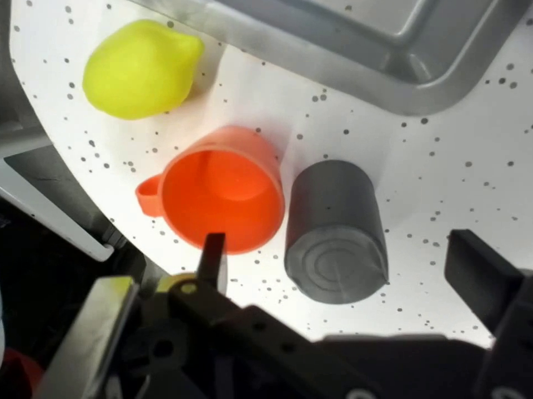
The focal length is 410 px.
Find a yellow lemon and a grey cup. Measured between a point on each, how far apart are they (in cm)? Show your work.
Yellow lemon: pixel (139, 68), depth ~ 16.3 cm
Grey cup: pixel (333, 221), depth ~ 16.2 cm
Gap across the image ~ 9.9 cm
Depth gap = 16.3 - 16.2 = 0.1 cm
Straight-line distance = sqrt(gap across the image**2 + depth gap**2) = sqrt(9.9**2 + 0.1**2) = 9.9 cm
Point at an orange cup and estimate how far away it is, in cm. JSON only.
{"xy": [222, 190], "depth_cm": 22.1}
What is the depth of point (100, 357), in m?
0.085
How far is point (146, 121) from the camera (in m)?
0.210
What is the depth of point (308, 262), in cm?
16.8
